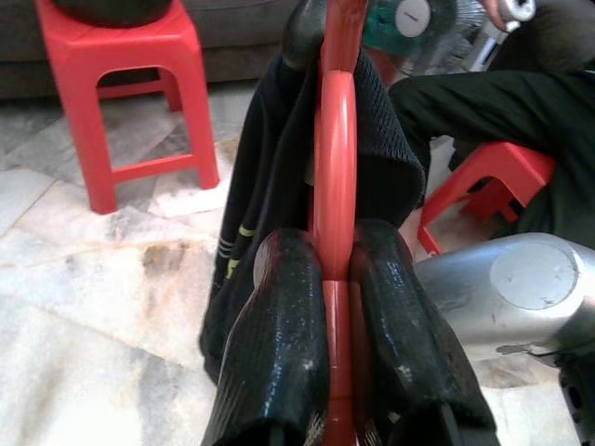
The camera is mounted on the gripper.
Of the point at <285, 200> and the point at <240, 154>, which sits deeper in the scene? the point at <240, 154>
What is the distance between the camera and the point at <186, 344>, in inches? 32.6 in
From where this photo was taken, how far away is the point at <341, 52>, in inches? 3.4 in
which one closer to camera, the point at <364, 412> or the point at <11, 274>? the point at <364, 412>
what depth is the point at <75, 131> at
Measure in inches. 31.4 in
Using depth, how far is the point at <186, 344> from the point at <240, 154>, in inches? 29.8 in
